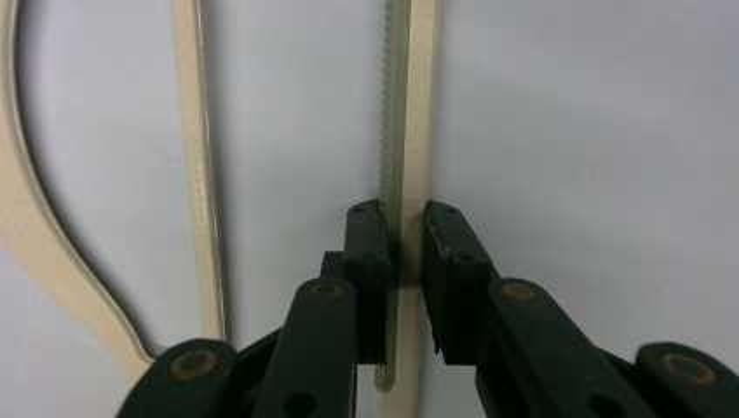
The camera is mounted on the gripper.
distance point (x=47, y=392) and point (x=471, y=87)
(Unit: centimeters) 15.3
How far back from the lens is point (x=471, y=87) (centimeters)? 8.7
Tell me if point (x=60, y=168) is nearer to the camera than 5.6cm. no
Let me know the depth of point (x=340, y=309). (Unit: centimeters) 6.4
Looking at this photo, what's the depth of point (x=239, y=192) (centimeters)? 9.0
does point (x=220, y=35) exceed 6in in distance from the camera no
